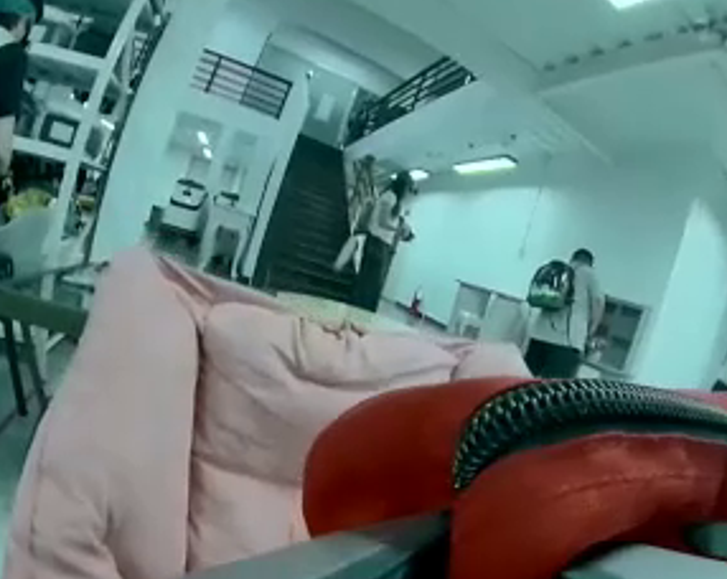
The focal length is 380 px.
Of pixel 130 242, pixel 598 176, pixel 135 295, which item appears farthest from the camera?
pixel 598 176

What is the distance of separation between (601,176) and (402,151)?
10.230ft

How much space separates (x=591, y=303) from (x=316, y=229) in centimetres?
340.2

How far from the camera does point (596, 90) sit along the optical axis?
2630 mm

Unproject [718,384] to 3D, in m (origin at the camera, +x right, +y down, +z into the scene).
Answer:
(4.279, 1.115, 3.313)

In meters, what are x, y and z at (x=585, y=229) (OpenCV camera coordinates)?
(2.175, -0.647, 3.384)

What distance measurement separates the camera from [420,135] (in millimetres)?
5154

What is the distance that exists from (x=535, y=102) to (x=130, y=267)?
336.0 centimetres

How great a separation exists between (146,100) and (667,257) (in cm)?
386.7

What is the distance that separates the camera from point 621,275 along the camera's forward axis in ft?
9.606

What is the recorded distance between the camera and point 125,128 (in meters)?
2.014

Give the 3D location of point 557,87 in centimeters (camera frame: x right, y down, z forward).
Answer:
(145.0, -165.7, 262.2)

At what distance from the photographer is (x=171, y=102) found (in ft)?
6.927

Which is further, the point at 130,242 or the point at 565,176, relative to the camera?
the point at 565,176

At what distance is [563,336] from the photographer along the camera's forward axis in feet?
9.118

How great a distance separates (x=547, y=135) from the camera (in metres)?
3.756

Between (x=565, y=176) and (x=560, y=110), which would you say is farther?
(x=565, y=176)

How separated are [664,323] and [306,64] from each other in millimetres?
5858

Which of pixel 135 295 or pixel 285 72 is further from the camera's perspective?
pixel 285 72

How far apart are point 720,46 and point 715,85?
0.695m

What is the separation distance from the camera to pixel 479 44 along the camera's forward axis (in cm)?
263.6

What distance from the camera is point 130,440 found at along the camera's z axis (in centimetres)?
35.2

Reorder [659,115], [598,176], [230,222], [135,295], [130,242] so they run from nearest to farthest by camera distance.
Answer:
1. [135,295]
2. [130,242]
3. [659,115]
4. [598,176]
5. [230,222]
